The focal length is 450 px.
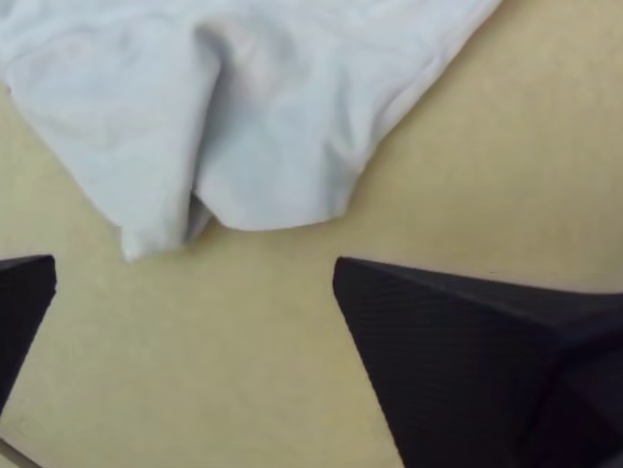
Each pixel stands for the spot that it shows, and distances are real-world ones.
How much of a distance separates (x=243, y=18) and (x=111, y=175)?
0.102 meters

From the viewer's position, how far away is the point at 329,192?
0.209 meters

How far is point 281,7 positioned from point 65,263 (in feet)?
0.575

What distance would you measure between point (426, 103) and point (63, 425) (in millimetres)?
284

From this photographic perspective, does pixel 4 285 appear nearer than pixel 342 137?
Yes

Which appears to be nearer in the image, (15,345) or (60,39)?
(15,345)

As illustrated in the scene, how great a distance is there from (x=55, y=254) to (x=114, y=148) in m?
0.070

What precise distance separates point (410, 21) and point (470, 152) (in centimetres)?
6.8

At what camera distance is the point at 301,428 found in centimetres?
23.8

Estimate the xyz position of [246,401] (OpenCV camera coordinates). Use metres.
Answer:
(-0.031, 0.093, 0.234)

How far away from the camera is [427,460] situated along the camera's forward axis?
7.9 cm

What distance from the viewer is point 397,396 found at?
0.090 m

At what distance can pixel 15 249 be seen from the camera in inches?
8.51

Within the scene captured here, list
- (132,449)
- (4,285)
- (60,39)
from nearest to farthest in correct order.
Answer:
(4,285) < (60,39) < (132,449)

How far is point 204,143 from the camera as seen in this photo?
20.3 cm

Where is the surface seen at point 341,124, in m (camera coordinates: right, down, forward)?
(0.015, -0.049, 0.203)

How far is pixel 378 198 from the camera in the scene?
0.211 metres

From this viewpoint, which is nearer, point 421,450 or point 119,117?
point 421,450

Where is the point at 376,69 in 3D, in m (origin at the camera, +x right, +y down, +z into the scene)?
(0.033, -0.074, 0.198)

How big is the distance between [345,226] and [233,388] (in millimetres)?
105

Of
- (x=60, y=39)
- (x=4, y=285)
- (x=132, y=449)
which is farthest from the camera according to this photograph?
(x=132, y=449)

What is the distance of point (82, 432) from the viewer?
0.796 feet

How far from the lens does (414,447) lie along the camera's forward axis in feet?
0.275
